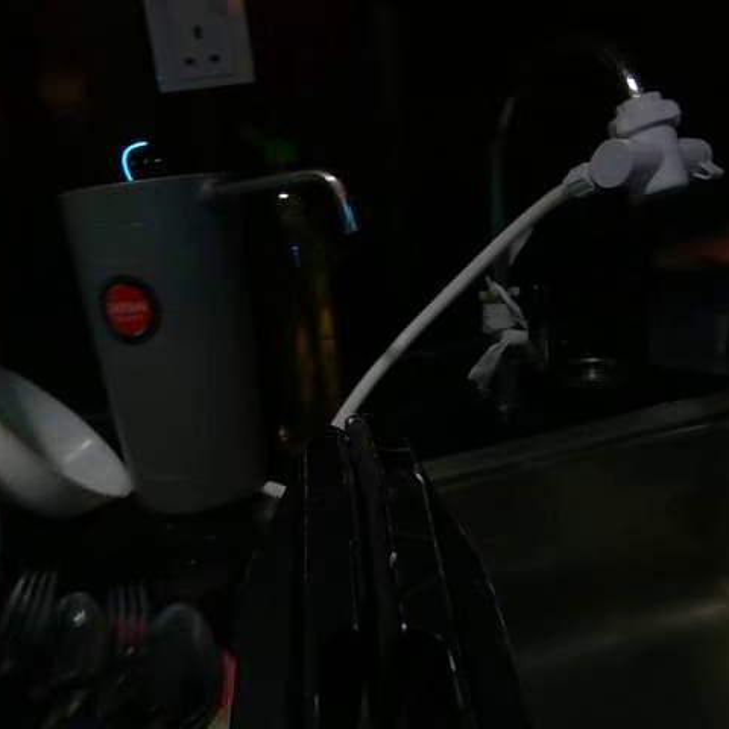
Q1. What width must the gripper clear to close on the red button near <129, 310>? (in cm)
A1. 3.3

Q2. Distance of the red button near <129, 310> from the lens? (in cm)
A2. 40.2

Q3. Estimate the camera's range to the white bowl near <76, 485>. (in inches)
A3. 16.2

